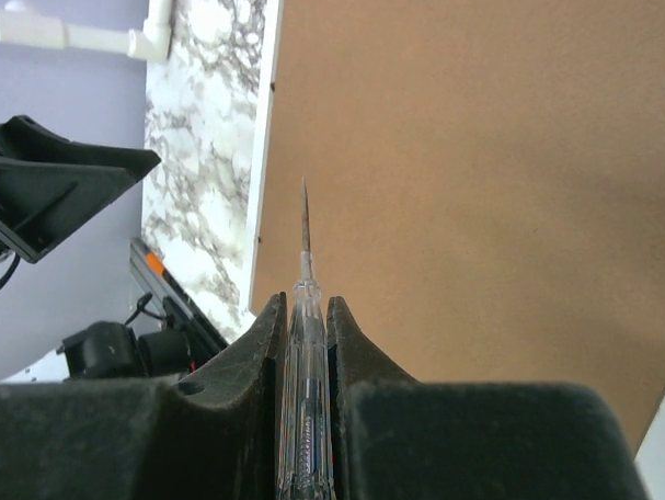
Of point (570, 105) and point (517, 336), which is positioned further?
point (517, 336)

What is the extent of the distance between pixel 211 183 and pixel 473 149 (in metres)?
0.360

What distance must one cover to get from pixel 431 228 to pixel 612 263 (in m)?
0.094

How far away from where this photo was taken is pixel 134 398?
0.034m

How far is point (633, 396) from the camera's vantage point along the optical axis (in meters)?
0.175

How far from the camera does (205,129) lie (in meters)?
0.508

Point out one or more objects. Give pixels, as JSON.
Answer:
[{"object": "clear-handled screwdriver", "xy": [304, 345]}]

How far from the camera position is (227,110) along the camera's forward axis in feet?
1.515

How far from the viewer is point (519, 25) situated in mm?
197

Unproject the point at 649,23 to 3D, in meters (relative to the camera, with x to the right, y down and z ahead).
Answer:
(0.119, -0.085, 0.160)

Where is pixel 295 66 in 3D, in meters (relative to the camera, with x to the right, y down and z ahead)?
(-0.029, -0.142, 0.330)

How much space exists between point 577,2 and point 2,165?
0.325m

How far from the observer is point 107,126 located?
0.686 metres

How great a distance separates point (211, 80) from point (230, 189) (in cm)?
12.7

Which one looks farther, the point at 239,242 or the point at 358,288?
the point at 239,242

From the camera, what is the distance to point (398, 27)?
0.827 ft

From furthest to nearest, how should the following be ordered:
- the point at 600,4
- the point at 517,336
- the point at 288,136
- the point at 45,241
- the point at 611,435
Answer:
the point at 288,136, the point at 45,241, the point at 517,336, the point at 600,4, the point at 611,435

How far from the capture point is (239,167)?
452mm
